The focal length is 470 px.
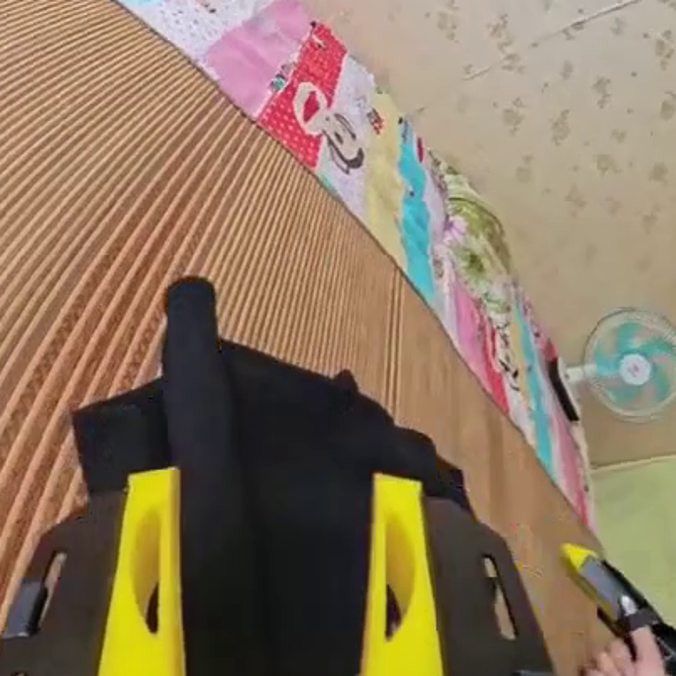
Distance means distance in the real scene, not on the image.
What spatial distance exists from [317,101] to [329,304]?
466mm

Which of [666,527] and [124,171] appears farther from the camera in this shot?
[666,527]

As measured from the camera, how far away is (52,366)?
0.749 ft

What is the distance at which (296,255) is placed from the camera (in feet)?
1.586

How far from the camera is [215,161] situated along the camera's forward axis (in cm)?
45.2

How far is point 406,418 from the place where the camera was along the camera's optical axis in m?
0.528

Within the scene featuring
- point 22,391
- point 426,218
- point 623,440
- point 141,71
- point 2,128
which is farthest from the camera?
point 623,440

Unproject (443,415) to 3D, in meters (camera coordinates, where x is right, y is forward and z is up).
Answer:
(0.142, 0.624, -0.098)

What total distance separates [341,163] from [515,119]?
75.6 centimetres

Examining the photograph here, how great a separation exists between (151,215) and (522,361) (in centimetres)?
107.7

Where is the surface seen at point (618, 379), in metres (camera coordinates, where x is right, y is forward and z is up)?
(0.896, 1.397, -0.080)

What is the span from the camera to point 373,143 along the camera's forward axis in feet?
3.006

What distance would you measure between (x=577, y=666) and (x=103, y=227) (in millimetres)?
1125

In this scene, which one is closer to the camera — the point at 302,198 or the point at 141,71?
the point at 141,71

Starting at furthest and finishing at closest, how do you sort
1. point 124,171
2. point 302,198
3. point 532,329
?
1. point 532,329
2. point 302,198
3. point 124,171

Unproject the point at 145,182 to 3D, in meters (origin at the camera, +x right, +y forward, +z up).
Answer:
(-0.146, 0.356, 0.131)

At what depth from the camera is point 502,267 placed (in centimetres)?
119.5

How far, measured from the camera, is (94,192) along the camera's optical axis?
0.309 meters

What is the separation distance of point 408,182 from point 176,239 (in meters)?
0.737

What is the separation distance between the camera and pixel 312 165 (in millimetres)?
631

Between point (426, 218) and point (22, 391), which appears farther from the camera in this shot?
point (426, 218)

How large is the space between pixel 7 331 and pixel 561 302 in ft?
5.491

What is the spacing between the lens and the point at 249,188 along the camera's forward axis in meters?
0.473
